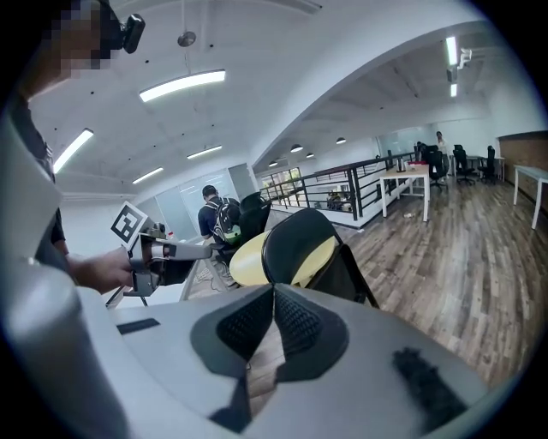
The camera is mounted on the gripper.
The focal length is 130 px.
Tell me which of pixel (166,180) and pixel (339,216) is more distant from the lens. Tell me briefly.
Of pixel (166,180) and pixel (339,216), the more remote from the camera is pixel (166,180).
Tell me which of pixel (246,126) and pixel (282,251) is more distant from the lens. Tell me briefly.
Of pixel (246,126) and pixel (282,251), the more remote from the camera is pixel (246,126).
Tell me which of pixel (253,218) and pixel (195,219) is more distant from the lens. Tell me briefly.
Of pixel (253,218) and pixel (195,219), the more remote from the camera is pixel (195,219).
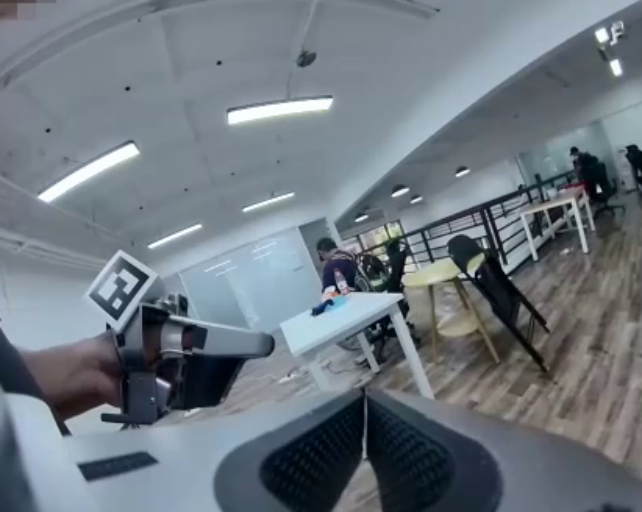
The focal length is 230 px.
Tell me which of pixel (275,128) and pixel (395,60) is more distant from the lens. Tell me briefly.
Of pixel (275,128) and pixel (395,60), the more remote from the camera is pixel (275,128).
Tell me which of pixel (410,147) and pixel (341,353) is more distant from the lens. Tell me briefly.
Of pixel (410,147) and pixel (341,353), the more remote from the camera is pixel (410,147).
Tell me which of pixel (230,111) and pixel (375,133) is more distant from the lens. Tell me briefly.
Of pixel (230,111) and pixel (375,133), the more remote from the camera is pixel (375,133).
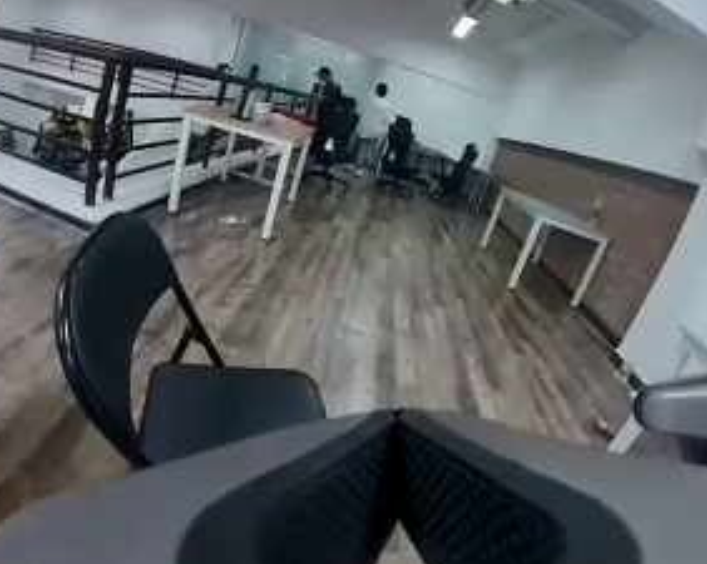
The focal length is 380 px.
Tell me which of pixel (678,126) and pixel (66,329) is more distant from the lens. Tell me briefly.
Of pixel (678,126) and pixel (66,329), the more remote from the camera is pixel (678,126).
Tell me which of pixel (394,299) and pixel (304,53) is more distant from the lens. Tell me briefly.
Of pixel (394,299) and pixel (304,53), the more remote from the camera is pixel (304,53).
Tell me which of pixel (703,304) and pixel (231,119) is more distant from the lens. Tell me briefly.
Of pixel (703,304) and pixel (231,119), the more remote from the camera is pixel (231,119).
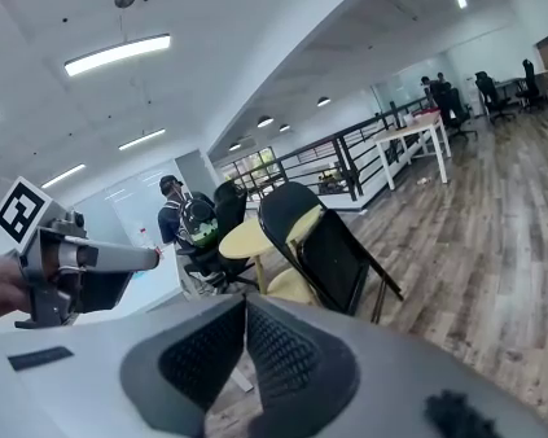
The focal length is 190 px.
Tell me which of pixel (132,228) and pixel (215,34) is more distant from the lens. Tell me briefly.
Of pixel (132,228) and pixel (215,34), the more remote from the camera is pixel (132,228).
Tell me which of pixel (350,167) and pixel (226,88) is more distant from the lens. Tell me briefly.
Of pixel (350,167) and pixel (226,88), the more remote from the camera is pixel (226,88).
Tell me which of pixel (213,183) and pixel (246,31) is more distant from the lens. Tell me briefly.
Of pixel (213,183) and pixel (246,31), the more remote from the camera is pixel (213,183).
